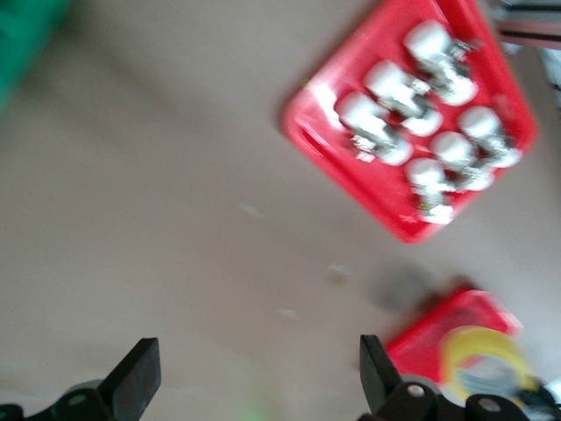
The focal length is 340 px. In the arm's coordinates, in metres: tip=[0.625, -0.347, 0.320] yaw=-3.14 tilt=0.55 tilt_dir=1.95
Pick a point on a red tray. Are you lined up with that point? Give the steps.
Red tray: pixel (379, 184)
Where the gripper would land: (216, 123)
Gap right in the image: about 0.235 m
Gap up in the image: about -0.116 m
Image right, in the arm's axes = (cos(yaw), sin(yaw)) = (cos(-3.14), sin(-3.14)) = (-1.000, -0.002)
Image up, in the arm's axes = (-sin(yaw), cos(yaw)) = (0.002, -1.000)
Move = gap right * image right + gap up * image up = 0.235 * (-1.000, -0.002) + (-0.116) * (0.002, -1.000) = (-0.235, 0.116) m
Target = tip + move = (0.625, -0.347) + (-0.235, 0.116) = (0.390, -0.231) m
Distance to move = sqrt((-0.235)^2 + 0.116^2) = 0.262 m
Lined up (within 0.02 m)? 0.262 >= 0.02, so no
